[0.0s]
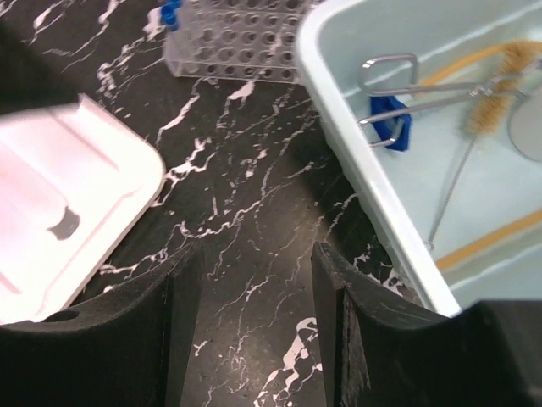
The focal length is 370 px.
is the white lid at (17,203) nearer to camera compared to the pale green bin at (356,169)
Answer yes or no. No.
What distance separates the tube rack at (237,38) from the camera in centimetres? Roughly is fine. 34
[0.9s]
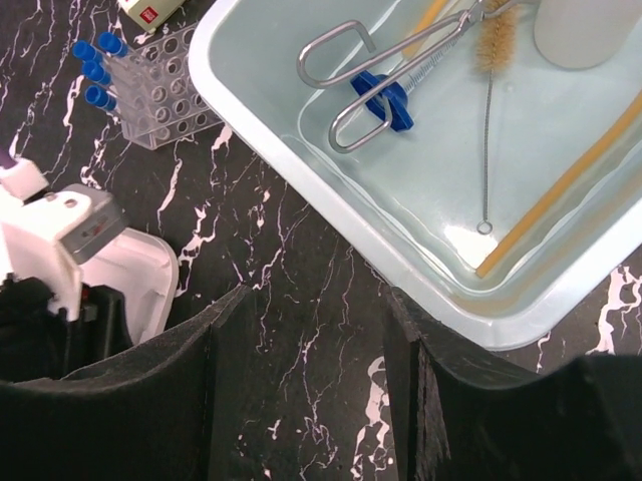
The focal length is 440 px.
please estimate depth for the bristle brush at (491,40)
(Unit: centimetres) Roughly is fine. 29
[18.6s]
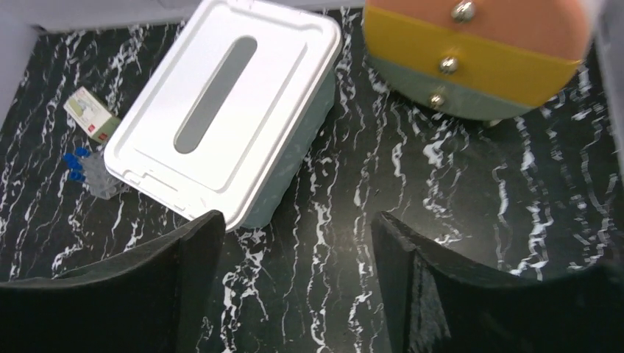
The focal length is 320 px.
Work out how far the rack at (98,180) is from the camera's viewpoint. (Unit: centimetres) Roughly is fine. 52
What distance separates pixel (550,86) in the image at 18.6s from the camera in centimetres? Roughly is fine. 33
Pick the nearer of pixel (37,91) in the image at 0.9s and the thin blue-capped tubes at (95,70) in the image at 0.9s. thin blue-capped tubes at (95,70) in the image at 0.9s
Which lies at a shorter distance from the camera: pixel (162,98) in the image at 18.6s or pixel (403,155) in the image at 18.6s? pixel (162,98) in the image at 18.6s
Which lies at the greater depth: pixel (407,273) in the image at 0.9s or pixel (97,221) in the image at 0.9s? pixel (97,221) in the image at 0.9s
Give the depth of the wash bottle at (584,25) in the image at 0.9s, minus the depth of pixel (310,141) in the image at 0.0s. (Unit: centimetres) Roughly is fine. -10
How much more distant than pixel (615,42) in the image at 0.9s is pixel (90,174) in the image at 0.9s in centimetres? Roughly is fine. 15
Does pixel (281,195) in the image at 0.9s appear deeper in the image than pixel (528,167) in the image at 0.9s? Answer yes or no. Yes.
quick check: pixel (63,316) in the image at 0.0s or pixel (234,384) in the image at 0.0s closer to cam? pixel (63,316) in the image at 0.0s
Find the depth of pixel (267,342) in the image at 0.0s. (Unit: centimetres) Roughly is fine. 32
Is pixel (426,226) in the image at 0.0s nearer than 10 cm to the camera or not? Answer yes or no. No.
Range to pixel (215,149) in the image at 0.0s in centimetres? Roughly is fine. 36
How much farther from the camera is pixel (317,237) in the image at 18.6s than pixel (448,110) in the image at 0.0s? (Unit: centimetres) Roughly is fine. 13
